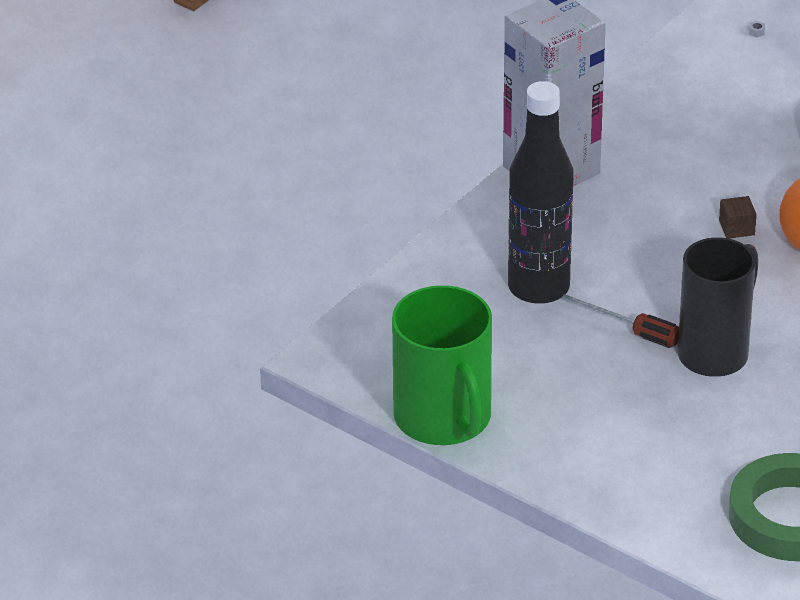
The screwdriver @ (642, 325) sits 3.14 m from the camera.
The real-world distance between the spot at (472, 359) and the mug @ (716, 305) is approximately 0.24 m.
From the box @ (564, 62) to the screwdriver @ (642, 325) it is 0.27 m.
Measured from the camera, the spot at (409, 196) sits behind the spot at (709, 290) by 1.76 m.
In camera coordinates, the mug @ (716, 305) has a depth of 3.05 m.
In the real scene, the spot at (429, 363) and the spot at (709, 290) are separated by 0.27 m, point to point.
